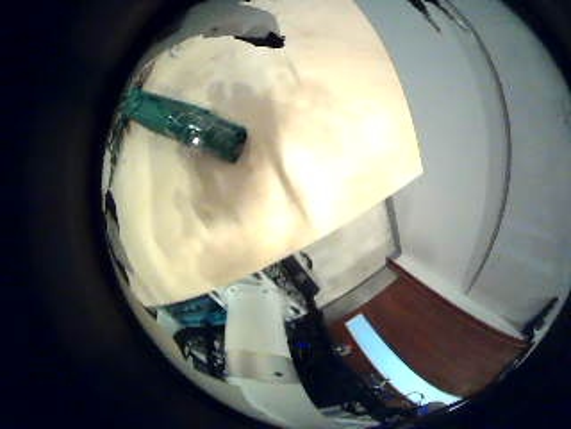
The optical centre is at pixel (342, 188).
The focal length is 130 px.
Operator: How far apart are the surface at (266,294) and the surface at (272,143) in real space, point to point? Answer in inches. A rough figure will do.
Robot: 9
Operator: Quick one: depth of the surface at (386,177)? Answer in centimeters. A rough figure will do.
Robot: 19
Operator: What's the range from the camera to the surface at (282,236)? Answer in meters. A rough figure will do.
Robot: 0.14
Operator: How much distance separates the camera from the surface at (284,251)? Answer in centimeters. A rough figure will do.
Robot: 14
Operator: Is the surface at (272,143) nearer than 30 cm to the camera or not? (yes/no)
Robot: Yes.
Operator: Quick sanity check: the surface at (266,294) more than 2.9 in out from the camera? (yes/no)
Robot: Yes.
